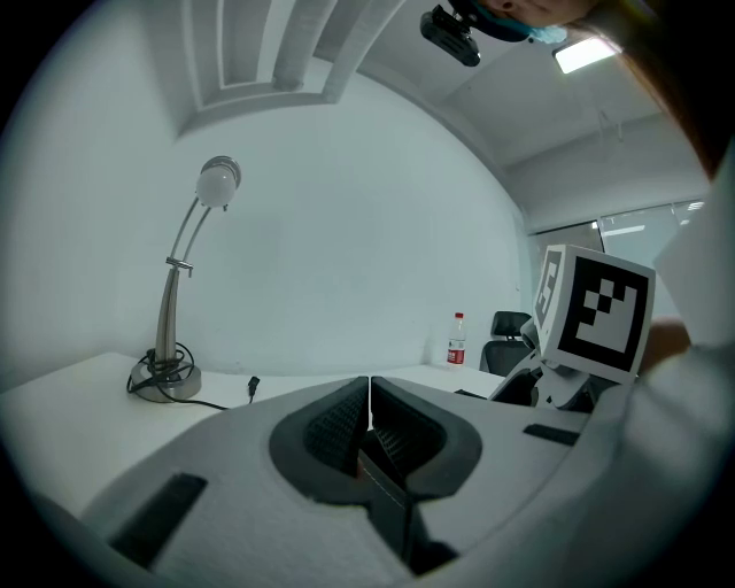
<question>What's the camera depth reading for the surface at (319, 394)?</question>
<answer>Around 7.6 centimeters.</answer>
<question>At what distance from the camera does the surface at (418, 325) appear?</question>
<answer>67.9 centimeters.</answer>
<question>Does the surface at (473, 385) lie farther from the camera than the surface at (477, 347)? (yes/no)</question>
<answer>no</answer>
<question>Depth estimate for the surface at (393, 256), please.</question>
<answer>Roughly 63.7 centimeters from the viewpoint.</answer>
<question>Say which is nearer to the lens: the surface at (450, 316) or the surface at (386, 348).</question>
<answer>The surface at (386, 348) is nearer.</answer>
